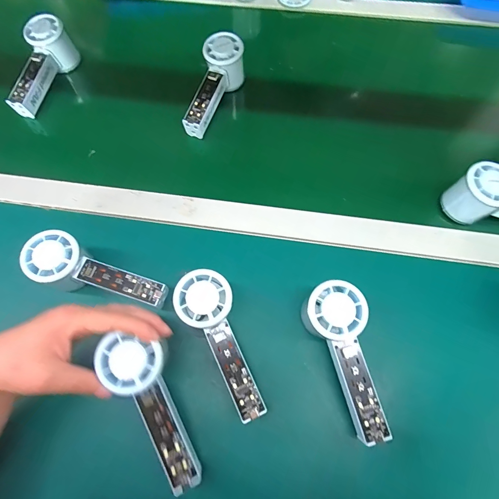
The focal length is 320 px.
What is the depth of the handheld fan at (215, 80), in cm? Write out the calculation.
Edges: (232, 32), (202, 139)
Actual span ~ 16.5 cm
Span in pixels = sqrt((232 - 202)**2 + (139 - 32)**2) = 111 px
Depth = focal length * actual span / span in pixels = 320 * 16.5 / 111 = 47.6 cm
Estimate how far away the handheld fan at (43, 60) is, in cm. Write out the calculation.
Edges: (65, 29), (5, 102)
Actual span ~ 14.4 cm
Span in pixels = sqrt((65 - 5)**2 + (102 - 29)**2) = 94 px
Depth = focal length * actual span / span in pixels = 320 * 14.4 / 94 = 49.0 cm
